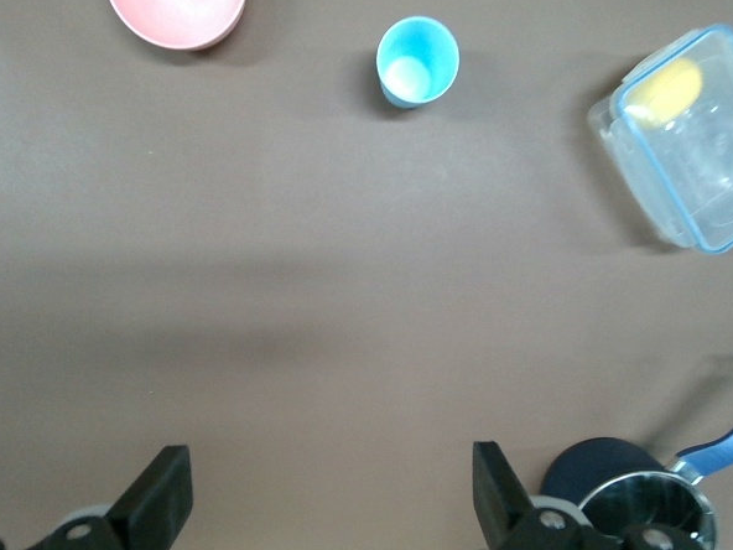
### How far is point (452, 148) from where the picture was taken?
53.9 cm

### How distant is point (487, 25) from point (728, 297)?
43.3 cm

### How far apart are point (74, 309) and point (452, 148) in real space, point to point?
47.1 cm

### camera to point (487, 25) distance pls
52.1 cm

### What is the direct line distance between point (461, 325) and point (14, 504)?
58.8 cm

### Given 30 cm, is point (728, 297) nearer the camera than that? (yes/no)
no

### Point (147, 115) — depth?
52.3 cm

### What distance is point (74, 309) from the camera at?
55.0 cm

